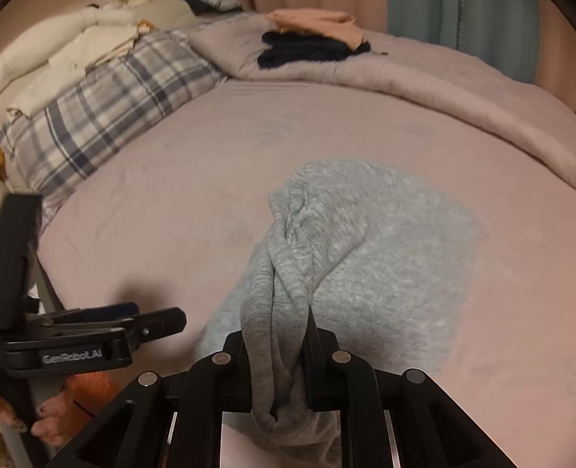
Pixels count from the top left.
> From this vantage point, how far off is the garment seen at (380,255) (cm)? Just the number.
21.2
> Quick one: depth of the can seen at (318,265) (cm)? Just the number.
Not in this picture
> depth of the plaid pillow seen at (102,112)
I need it in cm. Just the number.
43.2
